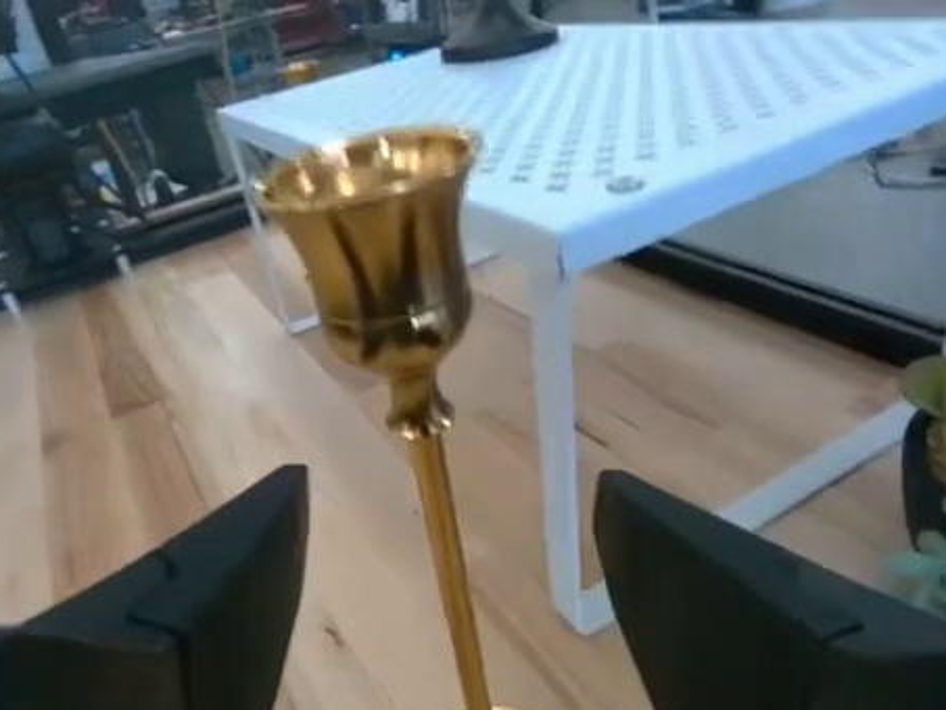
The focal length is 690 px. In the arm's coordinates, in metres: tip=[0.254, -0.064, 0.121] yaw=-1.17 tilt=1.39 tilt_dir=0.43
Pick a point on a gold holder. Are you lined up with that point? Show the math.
Gold holder: pixel (362, 199)
Going straight down, the gripper lands at: (454, 497)
Offset right in the picture ≈ -0.005 m
Offset up in the picture ≈ 0.002 m
Picture right, in the arm's axes = (cos(yaw), sin(yaw)) = (cos(-1.17), sin(-1.17)) = (0.390, -0.921)
Picture up, in the arm's axes = (-sin(yaw), cos(yaw)) = (0.921, 0.390)
Move = offset right * picture right + offset up * picture up = -0.005 * (0.390, -0.921) + 0.002 * (0.921, 0.390) = (0.000, 0.005) m
Goal = tip + move = (0.254, -0.064) + (0.000, 0.005) = (0.254, -0.059) m
Length of the move = sqrt(0.000^2 + 0.005^2) = 0.005 m
Lined up (within 0.02 m)? 0.005 < 0.02, so yes
